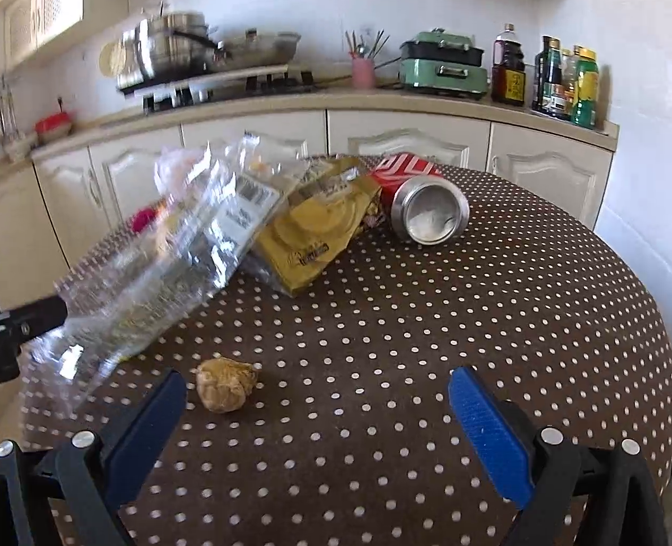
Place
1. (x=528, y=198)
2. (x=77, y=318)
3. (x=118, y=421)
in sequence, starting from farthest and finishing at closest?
(x=528, y=198), (x=77, y=318), (x=118, y=421)

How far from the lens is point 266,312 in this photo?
19.5 cm

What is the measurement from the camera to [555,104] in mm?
687

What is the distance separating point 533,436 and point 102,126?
4.249 ft

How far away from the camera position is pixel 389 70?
107.4 centimetres

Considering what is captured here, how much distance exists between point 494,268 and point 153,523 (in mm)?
264

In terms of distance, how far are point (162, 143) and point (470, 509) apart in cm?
100.4

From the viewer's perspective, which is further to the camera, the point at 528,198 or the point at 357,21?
the point at 357,21

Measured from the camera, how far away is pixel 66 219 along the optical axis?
99.3 centimetres

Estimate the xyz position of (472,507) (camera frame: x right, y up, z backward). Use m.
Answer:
(0.055, -0.091, -0.096)

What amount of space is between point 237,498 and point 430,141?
0.792 m

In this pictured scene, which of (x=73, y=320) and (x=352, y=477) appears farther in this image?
(x=73, y=320)

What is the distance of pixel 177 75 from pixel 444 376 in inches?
48.24

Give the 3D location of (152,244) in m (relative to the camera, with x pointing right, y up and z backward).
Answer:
(-0.146, 0.023, -0.232)

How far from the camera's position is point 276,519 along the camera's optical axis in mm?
95

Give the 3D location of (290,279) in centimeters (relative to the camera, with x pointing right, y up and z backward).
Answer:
(-2.7, -0.4, -19.9)

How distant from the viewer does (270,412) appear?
0.137 metres

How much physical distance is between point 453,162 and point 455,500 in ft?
2.567

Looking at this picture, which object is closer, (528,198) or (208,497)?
(208,497)

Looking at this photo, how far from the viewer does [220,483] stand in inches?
4.14

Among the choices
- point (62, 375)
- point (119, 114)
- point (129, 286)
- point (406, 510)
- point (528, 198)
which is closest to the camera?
point (406, 510)

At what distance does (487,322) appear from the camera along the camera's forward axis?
0.184m

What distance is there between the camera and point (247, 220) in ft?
0.608
